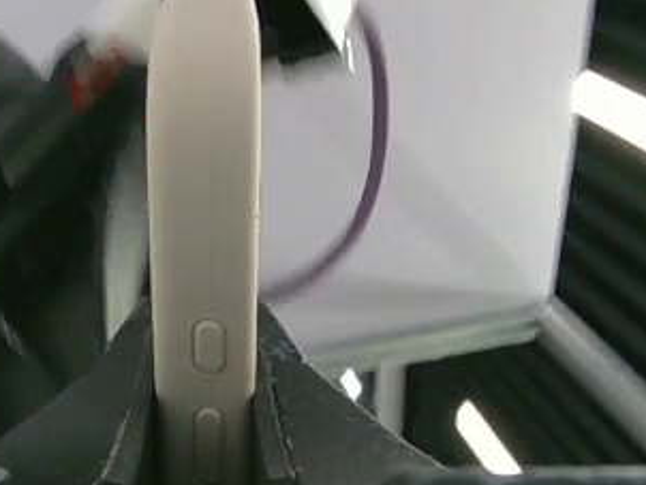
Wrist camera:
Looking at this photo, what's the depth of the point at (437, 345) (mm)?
Approx. 1047 millimetres.
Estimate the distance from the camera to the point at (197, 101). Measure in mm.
Approx. 87 millimetres.
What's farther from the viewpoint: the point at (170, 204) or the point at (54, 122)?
The point at (54, 122).
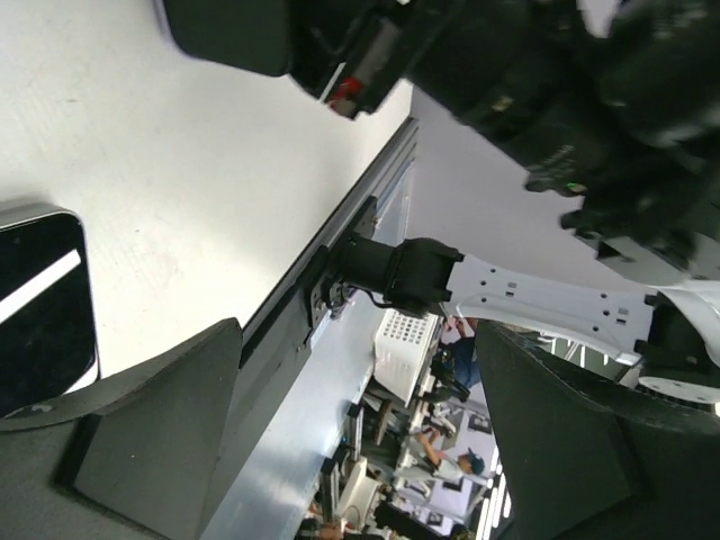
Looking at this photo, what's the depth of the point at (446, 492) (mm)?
Approx. 3998 millimetres.
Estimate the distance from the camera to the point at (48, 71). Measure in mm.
Approx. 165 millimetres.
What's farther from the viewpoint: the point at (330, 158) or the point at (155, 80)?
The point at (330, 158).
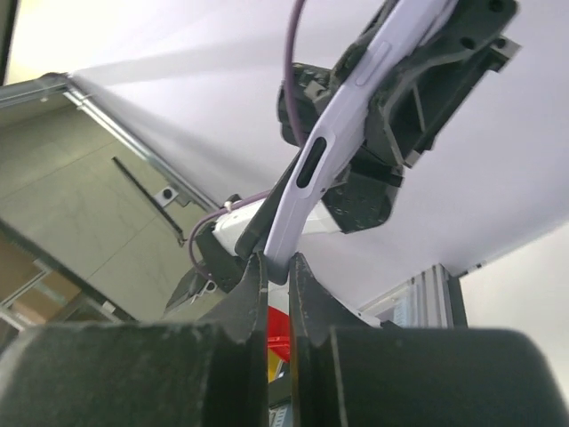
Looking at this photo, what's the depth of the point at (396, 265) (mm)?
Approx. 827 millimetres.
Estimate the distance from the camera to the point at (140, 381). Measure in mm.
Approx. 31 millimetres.
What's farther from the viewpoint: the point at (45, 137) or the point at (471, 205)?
The point at (45, 137).
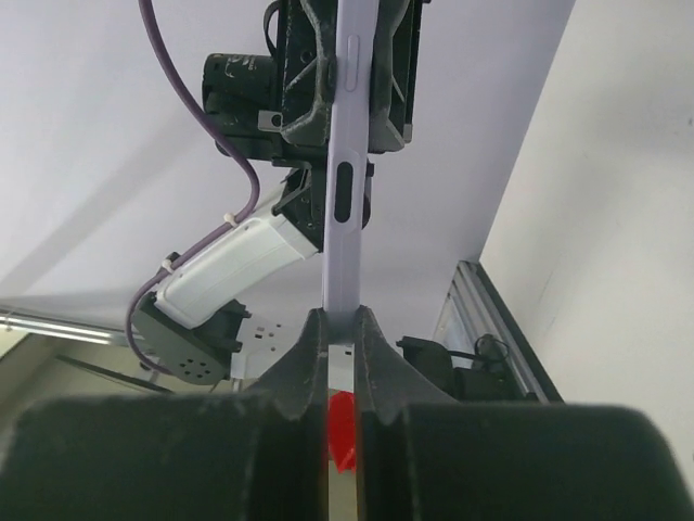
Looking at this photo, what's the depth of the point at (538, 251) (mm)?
Approx. 522 millimetres.
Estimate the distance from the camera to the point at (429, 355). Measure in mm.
Approx. 511 millimetres.
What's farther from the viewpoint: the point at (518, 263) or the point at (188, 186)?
The point at (188, 186).
